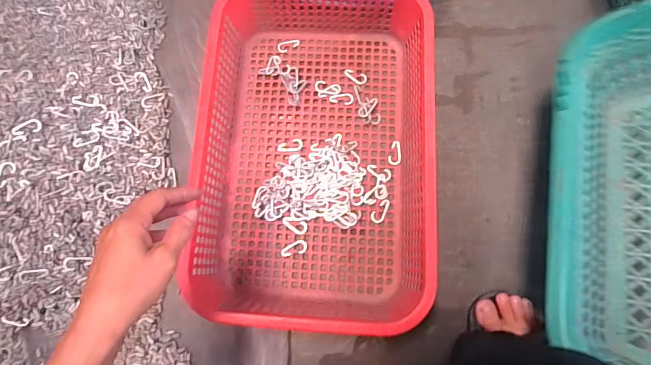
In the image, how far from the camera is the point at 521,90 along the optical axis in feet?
1.986

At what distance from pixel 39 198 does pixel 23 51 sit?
0.249 m

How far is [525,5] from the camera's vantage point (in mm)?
627

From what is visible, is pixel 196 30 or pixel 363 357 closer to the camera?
pixel 363 357

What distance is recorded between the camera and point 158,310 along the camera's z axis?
556 millimetres

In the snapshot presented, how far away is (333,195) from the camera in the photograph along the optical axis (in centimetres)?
57.1

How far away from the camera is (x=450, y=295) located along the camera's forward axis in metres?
0.548

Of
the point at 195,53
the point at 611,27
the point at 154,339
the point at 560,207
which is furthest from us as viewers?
the point at 195,53

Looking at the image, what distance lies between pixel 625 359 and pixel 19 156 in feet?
2.582

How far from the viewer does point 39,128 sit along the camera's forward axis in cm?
53.5

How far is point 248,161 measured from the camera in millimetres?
594

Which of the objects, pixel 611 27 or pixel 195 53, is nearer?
pixel 611 27

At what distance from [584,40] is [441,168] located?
235 mm

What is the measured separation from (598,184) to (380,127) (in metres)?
0.299

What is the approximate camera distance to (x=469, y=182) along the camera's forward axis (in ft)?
1.912

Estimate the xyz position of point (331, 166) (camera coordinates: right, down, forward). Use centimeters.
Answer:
(0.8, -2.4, 57.9)

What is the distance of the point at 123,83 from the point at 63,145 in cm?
12.7

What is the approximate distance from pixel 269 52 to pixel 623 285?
584 millimetres

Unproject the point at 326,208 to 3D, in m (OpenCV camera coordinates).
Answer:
(0.001, 0.037, 0.570)

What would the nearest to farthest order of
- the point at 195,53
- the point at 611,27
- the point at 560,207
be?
the point at 560,207 < the point at 611,27 < the point at 195,53

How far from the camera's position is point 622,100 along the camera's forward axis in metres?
0.566

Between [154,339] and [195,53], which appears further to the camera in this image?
[195,53]

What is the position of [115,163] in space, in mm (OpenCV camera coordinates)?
(-308, -29, 565)
